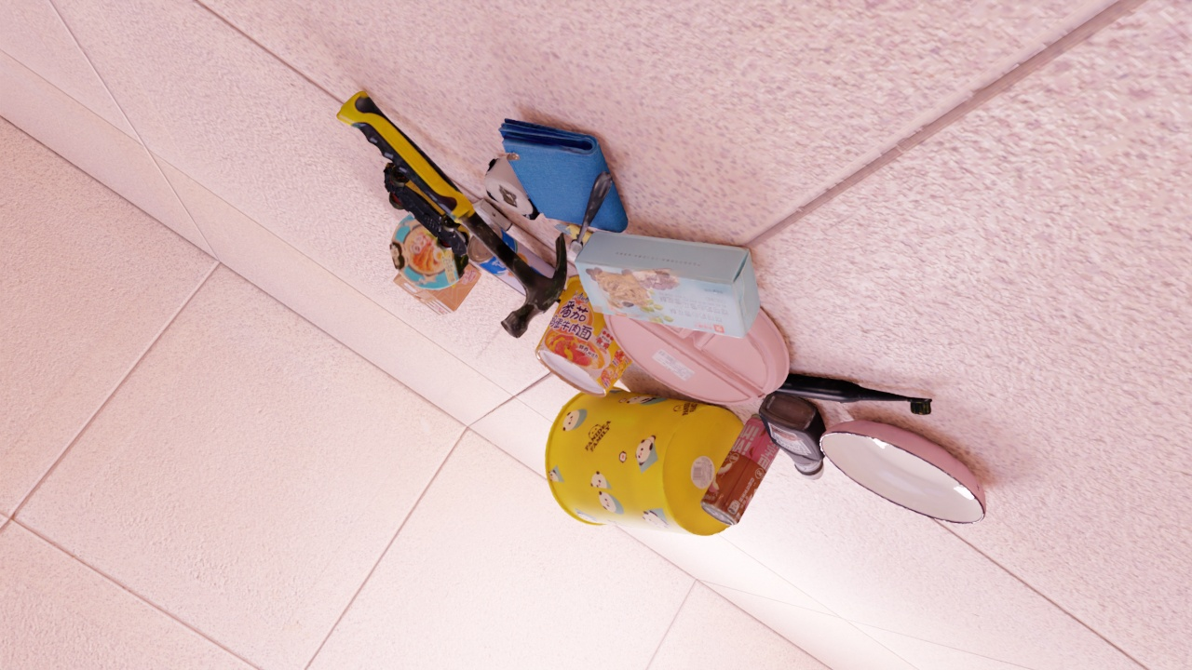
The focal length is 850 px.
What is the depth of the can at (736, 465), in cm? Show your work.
Edge pixels: (765, 427), (714, 518)
Real size ≈ 14.2 cm
Apparent size = √((765 - 714)² + (518 - 427)²) = 104 px
Depth = focal length · real size / apparent size = 850 · 14.2 / 104 = 116.1 cm
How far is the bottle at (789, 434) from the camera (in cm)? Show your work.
Edge pixels: (763, 400), (822, 470)
Real size ≈ 11.8 cm
Apparent size = √((822 - 763)² + (470 - 400)²) = 92 px
Depth = focal length · real size / apparent size = 850 · 11.8 / 92 = 109.0 cm
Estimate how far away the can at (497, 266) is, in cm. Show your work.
Edge pixels: (470, 239), (553, 271)
Real size ≈ 11.1 cm
Apparent size = √((553 - 470)² + (271 - 239)²) = 89 px
Depth = focal length · real size / apparent size = 850 · 11.1 / 89 = 106.0 cm
